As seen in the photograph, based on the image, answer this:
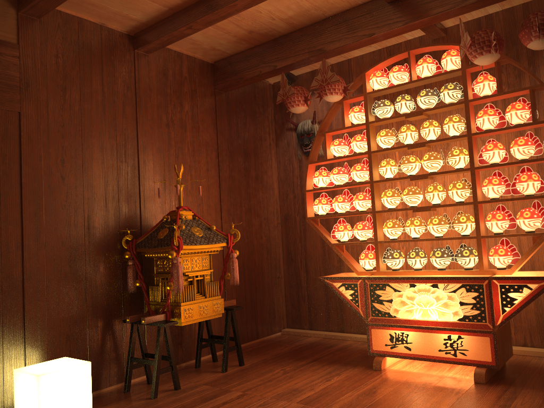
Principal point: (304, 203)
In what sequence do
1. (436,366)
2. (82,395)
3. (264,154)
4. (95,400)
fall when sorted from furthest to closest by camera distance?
1. (264,154)
2. (436,366)
3. (95,400)
4. (82,395)

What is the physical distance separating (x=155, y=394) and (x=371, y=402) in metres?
1.32

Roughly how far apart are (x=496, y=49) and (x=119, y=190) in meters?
2.62

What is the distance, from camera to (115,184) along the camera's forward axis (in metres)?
3.31

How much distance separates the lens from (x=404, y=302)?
3.14 m

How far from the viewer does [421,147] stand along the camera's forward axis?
128 inches

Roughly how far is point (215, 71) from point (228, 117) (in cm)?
41

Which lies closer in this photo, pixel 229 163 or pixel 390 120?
pixel 390 120

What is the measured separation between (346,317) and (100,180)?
239 cm

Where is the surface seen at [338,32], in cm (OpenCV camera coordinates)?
(24, -125, 342)

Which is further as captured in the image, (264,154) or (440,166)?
(264,154)

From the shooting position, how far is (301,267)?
4.59 metres

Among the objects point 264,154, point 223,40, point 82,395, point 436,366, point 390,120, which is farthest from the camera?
point 264,154

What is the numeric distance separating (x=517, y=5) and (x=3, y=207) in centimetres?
371

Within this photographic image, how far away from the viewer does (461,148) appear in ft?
10.1

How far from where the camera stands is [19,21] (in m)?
2.88

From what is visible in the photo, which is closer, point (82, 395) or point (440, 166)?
point (82, 395)

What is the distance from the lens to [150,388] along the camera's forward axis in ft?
10.1

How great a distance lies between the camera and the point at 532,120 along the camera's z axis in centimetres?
282

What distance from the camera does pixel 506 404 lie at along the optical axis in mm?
2436

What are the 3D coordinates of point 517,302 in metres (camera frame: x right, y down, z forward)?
(1.23, 0.57, 2.73)

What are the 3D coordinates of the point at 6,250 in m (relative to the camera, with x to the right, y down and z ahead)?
(-1.73, 0.27, 2.71)

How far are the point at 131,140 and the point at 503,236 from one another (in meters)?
2.64
